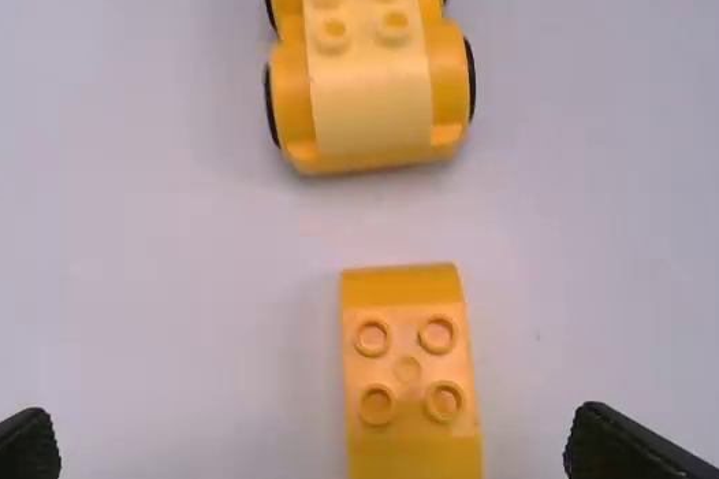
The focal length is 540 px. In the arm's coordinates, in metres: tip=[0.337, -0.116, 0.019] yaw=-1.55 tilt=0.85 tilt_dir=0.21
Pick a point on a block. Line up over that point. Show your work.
Block: pixel (412, 449)
Going straight down, the gripper lands at: (343, 440)
Error right in the image: about 0.016 m
Error up in the image: about -0.002 m
Image right, in the arm's axes = (cos(yaw), sin(yaw)) = (cos(-1.55), sin(-1.55)) = (0.021, -1.000)
Image up, in the arm's axes = (-sin(yaw), cos(yaw)) = (1.000, 0.021)
Move = error right * image right + error up * image up = 0.016 * (0.021, -1.000) + (-0.002) * (1.000, 0.021) = (-0.002, -0.016) m
Goal = tip + move = (0.337, -0.116) + (-0.002, -0.016) = (0.335, -0.132) m
Length of the move = sqrt((-0.002)^2 + (-0.016)^2) = 0.016 m
Already lined up (within 0.02 m)? 0.016 < 0.02, so yes
